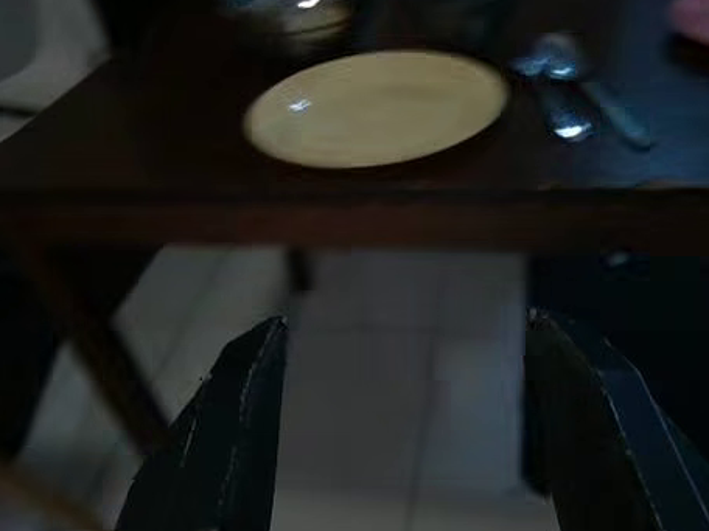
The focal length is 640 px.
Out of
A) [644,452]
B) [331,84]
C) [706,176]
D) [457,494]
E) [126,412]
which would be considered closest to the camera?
[644,452]

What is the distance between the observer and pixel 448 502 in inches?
36.33

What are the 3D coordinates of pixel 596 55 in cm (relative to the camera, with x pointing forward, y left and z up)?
(53.1, -20.3, 17.7)

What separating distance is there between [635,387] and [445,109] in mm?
429

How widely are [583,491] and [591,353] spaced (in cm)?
1.8

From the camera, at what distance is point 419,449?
99.6 centimetres

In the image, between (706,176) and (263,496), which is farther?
(706,176)

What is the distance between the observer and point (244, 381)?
8.7cm

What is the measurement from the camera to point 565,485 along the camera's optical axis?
0.292 feet

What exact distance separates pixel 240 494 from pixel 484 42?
1.812ft

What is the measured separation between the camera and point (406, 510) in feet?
3.02

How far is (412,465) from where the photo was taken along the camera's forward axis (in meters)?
0.97

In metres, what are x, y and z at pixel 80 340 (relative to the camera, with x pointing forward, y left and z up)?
(0.629, 0.270, -0.074)

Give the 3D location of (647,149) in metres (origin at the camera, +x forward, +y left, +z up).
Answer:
(0.412, -0.191, 0.076)

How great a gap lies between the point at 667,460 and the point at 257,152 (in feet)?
1.45

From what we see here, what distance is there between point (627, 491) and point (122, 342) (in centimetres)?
66.1

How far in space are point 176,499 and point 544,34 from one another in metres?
0.59

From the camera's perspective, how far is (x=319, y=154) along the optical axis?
0.46 m

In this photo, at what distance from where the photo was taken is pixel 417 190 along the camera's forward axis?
1.368 ft

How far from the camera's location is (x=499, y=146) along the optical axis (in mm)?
441

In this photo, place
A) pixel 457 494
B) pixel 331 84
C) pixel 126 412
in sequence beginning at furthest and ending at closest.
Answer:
1. pixel 457 494
2. pixel 126 412
3. pixel 331 84

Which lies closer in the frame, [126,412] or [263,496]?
[263,496]

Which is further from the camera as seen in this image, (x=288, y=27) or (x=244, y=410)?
(x=288, y=27)
